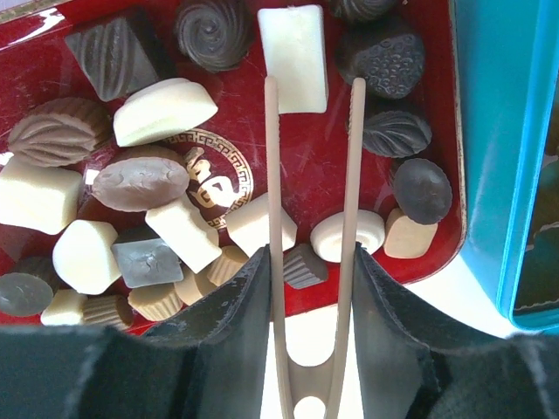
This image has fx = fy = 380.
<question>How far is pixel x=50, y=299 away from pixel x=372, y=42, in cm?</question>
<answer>About 18.2 cm.</answer>
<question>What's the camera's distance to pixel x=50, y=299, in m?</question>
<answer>About 0.186 m.</answer>
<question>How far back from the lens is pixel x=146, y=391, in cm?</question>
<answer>About 4.3 cm.</answer>
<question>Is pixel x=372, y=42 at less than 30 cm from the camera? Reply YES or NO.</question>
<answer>YES.</answer>
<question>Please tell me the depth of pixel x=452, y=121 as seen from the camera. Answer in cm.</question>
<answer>About 15.0 cm.</answer>
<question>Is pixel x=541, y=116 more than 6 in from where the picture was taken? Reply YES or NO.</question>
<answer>NO.</answer>
